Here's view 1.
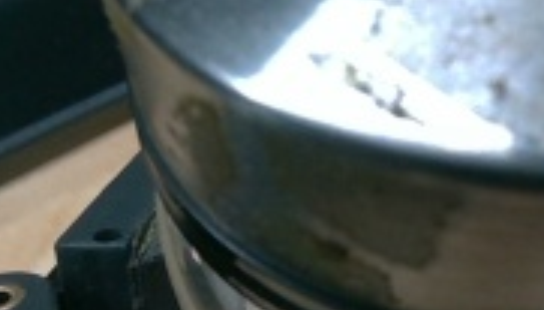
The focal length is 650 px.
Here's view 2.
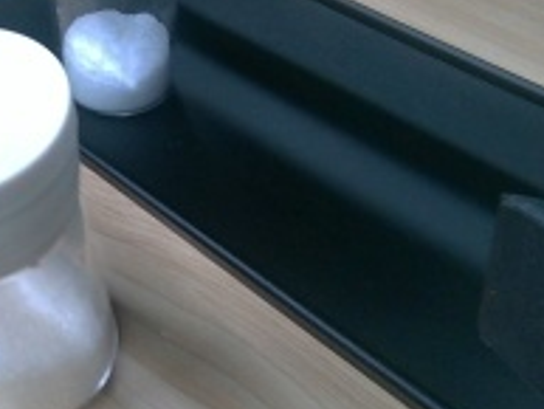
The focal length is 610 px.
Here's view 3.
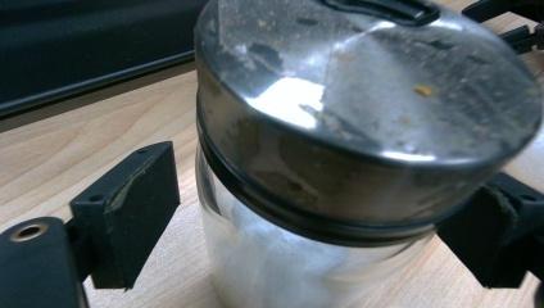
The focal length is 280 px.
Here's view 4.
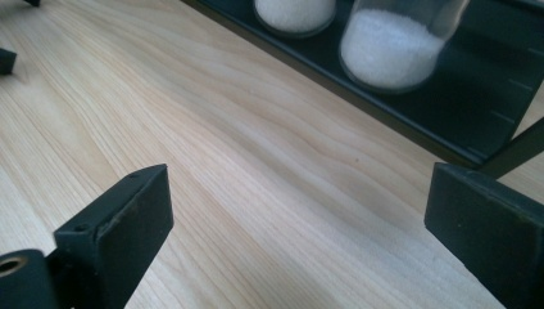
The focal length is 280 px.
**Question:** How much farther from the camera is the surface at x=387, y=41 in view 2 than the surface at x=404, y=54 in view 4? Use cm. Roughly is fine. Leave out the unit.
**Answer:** 21

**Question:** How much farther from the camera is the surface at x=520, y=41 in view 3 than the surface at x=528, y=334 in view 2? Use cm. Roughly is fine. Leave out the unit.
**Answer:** 23

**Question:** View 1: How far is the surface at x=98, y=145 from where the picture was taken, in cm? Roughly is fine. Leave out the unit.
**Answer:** 18

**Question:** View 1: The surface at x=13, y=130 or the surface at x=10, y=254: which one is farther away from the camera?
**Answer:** surface at x=13, y=130

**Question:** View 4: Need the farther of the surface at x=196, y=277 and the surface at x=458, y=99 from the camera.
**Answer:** surface at x=458, y=99

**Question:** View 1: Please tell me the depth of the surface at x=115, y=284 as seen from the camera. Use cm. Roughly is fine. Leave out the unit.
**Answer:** 8

